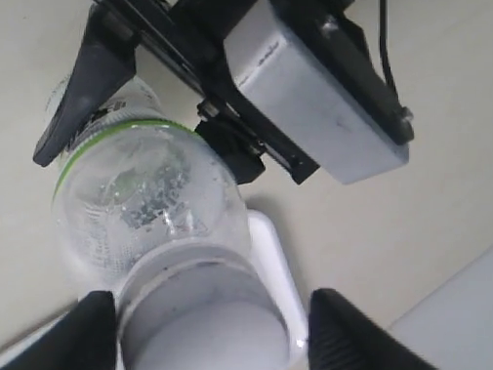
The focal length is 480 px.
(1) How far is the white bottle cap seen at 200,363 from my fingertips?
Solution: About 11 millimetres
